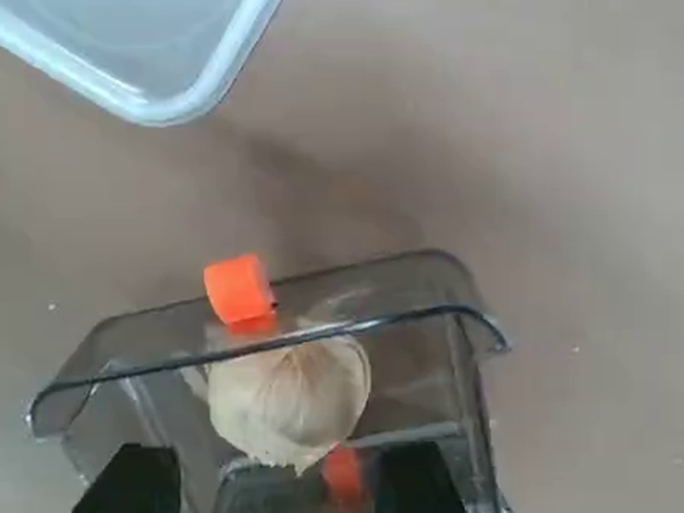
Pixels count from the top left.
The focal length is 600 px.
Point (249,496) appears at a camera distance of 26.5 centimetres.
The segment joining point (638,462) and the orange knob seen at (233,286) has a length of 22.8 centimetres.
From the look of it, the orange knob seen at (233,286) is 16.2 centimetres from the camera.
